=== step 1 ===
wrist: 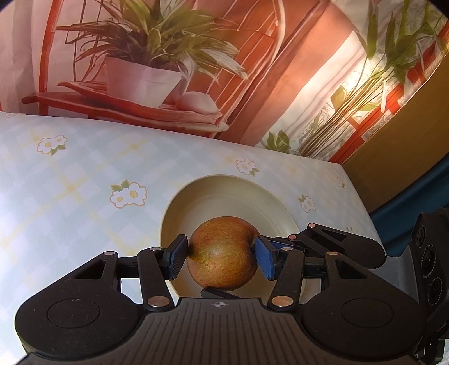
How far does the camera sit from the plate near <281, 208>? 29 centimetres.
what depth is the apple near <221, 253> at 14 centimetres.
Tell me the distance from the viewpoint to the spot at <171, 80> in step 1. 33 centimetres.
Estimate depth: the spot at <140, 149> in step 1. 27 centimetres.
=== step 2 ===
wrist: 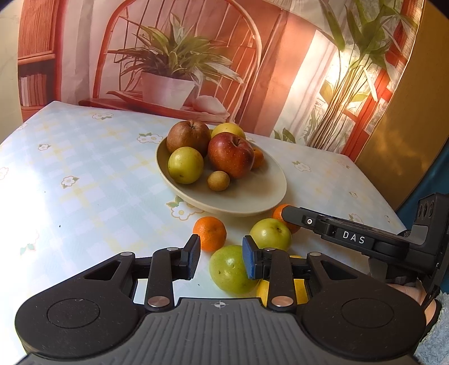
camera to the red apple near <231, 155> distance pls 27 centimetres.
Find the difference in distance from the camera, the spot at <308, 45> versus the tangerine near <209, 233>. 21 centimetres.
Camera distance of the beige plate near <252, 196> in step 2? 29 centimetres.
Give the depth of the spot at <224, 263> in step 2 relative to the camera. 17 centimetres.
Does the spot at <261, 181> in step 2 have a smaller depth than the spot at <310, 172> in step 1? Yes.
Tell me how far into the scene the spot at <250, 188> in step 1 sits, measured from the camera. 29 centimetres.
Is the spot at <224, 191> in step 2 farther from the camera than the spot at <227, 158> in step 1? No.
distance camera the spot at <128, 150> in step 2 30 centimetres.
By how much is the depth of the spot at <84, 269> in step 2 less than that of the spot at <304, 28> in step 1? 11 centimetres.
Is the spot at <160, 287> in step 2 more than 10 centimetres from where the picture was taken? No.
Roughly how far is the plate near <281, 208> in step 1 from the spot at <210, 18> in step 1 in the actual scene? 31 centimetres.
